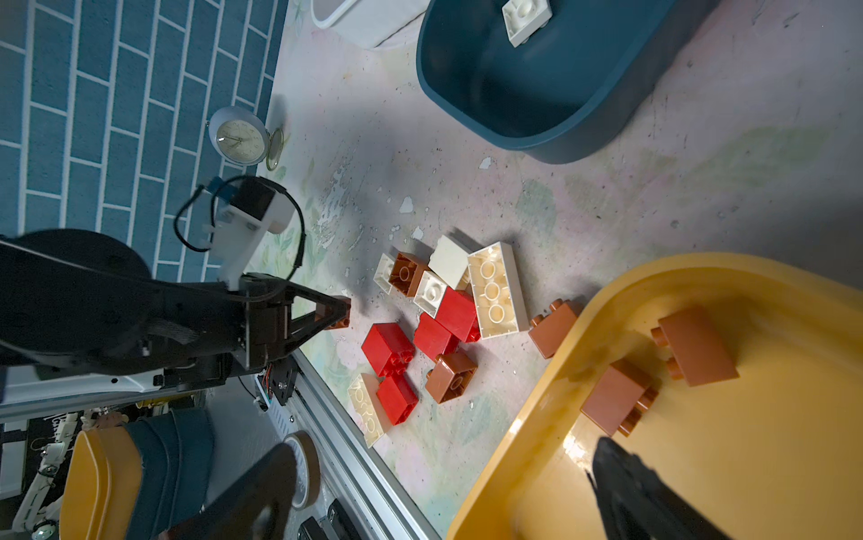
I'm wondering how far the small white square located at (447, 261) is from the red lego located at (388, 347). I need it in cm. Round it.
10 cm.

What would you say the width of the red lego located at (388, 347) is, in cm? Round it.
4 cm.

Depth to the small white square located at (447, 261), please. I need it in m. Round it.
0.27 m.

